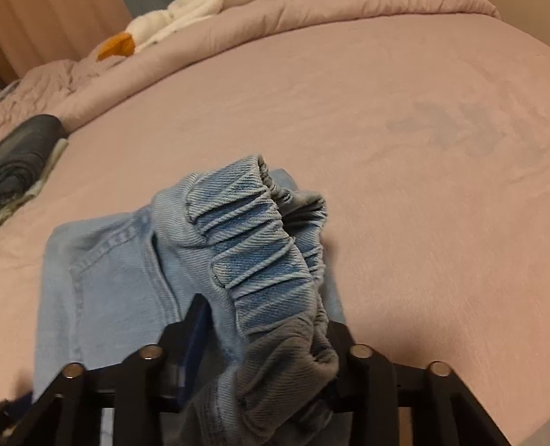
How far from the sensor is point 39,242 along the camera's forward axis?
0.272 meters

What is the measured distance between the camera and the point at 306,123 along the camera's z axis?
0.243 metres

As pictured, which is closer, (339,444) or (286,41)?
(339,444)

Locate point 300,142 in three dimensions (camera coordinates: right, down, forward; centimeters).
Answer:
(2.2, -6.8, 22.6)

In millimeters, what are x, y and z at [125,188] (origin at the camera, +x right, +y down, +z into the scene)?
(-163, -39, 268)

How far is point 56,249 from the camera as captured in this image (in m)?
0.168

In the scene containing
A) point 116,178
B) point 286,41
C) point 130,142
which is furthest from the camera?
point 286,41

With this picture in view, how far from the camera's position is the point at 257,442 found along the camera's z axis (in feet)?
0.234

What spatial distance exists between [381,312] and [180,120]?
0.327 metres

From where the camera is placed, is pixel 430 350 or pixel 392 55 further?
pixel 392 55

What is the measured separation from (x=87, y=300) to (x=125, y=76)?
54.0cm

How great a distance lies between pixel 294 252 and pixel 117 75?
24.73 inches

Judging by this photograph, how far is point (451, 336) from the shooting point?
0.105 meters

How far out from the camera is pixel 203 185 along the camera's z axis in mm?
102

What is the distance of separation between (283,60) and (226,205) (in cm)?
36.4

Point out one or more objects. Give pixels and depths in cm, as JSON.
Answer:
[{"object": "elastic waistband", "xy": [258, 246], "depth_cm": 9.6}]

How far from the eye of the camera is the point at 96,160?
354 mm

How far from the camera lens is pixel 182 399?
0.061 m
